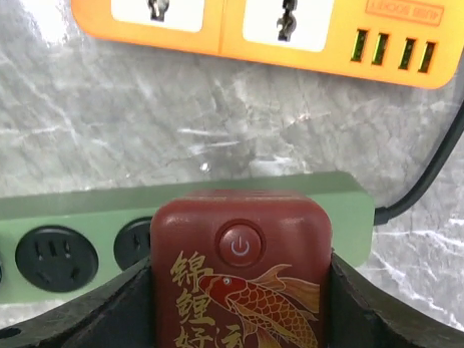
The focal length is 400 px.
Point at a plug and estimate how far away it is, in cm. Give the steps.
Position in the image: (241, 284)
Endpoints: (153, 281), (329, 281)
Span in pixels = 329 - 153 = 176 px
Real span: about 5.5 cm
Distance = focal length * real span / span in pixels = 400 * 5.5 / 176 = 12.5 cm
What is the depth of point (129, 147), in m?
0.198
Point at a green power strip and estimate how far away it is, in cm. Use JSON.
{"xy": [77, 214], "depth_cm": 18.0}
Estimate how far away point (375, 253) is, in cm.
24.5
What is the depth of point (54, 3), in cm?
16.8
